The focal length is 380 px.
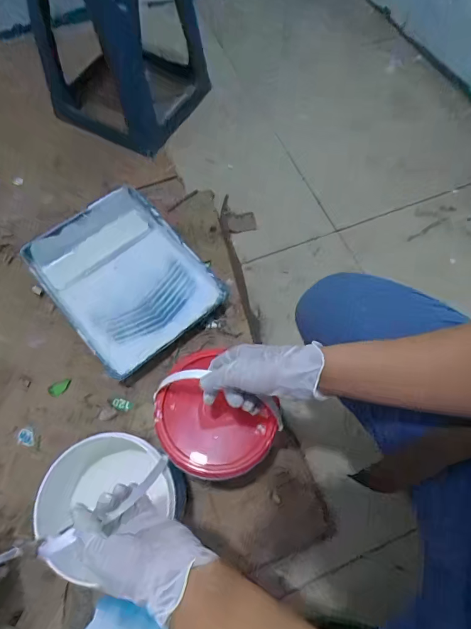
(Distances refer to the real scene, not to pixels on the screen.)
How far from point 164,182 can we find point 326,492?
0.776 metres

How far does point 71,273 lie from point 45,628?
2.070 ft

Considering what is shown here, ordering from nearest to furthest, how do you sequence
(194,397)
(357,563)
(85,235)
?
(194,397)
(357,563)
(85,235)

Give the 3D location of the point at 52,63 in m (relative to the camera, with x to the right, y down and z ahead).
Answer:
(-0.477, -0.654, 0.993)

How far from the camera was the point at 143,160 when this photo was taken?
1.009m

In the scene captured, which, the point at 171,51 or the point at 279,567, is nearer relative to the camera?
the point at 279,567

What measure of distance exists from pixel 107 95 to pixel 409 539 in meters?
1.206

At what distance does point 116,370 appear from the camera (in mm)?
720

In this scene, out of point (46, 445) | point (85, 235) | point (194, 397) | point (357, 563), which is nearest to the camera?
point (194, 397)

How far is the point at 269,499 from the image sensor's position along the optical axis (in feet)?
2.161

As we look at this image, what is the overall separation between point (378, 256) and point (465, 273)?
214 millimetres

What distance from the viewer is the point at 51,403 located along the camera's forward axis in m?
0.731

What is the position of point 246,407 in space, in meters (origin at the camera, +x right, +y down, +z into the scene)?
(0.013, 0.109, 0.445)

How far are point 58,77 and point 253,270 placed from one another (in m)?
0.759

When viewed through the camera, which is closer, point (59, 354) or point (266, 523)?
point (266, 523)

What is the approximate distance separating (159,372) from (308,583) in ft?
1.420

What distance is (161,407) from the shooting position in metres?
0.534

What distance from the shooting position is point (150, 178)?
100.4 centimetres

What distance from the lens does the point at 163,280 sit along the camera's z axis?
812 millimetres

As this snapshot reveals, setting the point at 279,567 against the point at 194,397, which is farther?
the point at 279,567

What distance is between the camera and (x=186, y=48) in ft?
3.667

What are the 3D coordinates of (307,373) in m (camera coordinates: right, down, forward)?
(0.071, 0.058, 0.378)

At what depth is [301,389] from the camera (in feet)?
1.280
